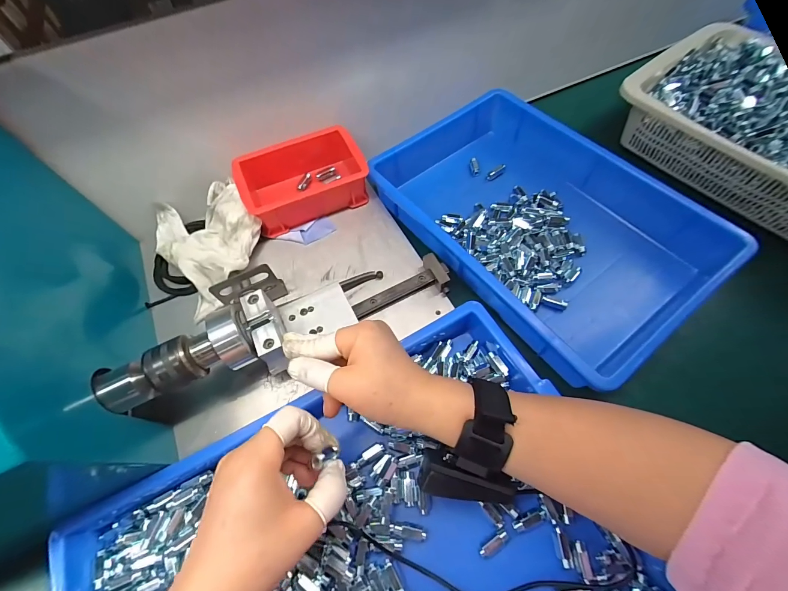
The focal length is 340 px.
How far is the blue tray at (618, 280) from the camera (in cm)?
41.9
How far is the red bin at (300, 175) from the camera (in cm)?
43.0
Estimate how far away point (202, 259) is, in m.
0.38
